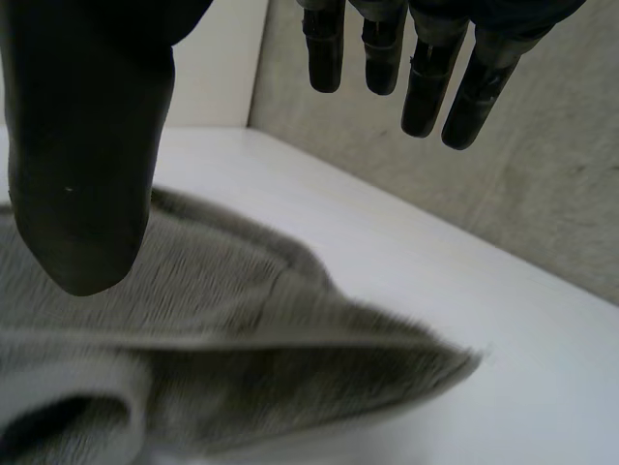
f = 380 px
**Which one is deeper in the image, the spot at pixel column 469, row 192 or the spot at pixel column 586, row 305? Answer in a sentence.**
I'd go with the spot at pixel column 469, row 192.

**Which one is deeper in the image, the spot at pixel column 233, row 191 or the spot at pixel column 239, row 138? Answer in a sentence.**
I'd go with the spot at pixel column 239, row 138.

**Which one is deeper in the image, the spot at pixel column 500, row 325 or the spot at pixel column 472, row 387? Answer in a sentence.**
I'd go with the spot at pixel column 500, row 325.

